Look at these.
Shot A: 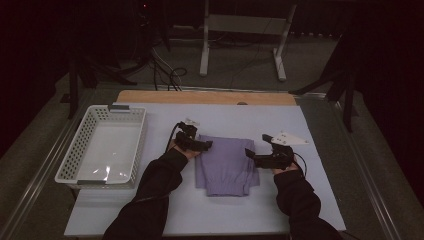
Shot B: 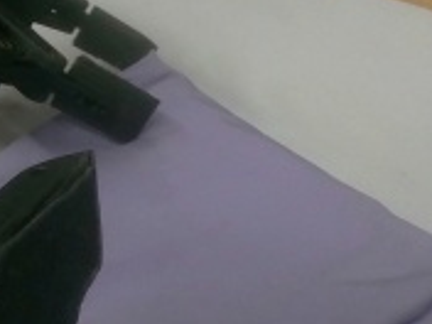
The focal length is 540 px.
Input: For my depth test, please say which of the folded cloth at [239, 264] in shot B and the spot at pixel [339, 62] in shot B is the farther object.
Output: spot at pixel [339, 62] in shot B
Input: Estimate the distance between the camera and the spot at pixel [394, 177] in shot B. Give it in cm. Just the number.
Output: 24.5
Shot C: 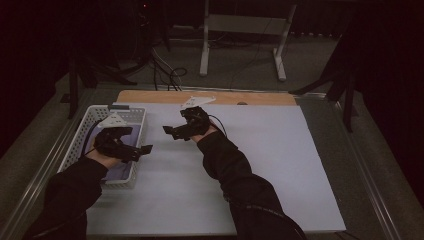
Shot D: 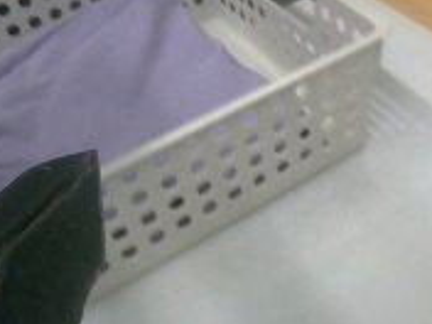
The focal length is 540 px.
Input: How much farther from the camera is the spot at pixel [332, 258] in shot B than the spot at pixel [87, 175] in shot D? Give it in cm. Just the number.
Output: 12.0
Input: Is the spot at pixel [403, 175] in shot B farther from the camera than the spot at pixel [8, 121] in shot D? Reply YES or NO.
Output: NO
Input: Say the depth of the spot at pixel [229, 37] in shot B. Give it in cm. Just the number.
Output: 35.2
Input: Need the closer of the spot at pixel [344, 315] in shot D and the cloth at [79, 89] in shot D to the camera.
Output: spot at pixel [344, 315] in shot D
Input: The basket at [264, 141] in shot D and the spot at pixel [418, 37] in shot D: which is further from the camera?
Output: spot at pixel [418, 37] in shot D
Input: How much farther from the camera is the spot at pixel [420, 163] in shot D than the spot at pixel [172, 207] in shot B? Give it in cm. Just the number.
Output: 5.6
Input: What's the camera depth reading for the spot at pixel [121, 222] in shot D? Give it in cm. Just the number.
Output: 24.4
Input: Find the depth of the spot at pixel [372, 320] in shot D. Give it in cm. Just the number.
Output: 23.9
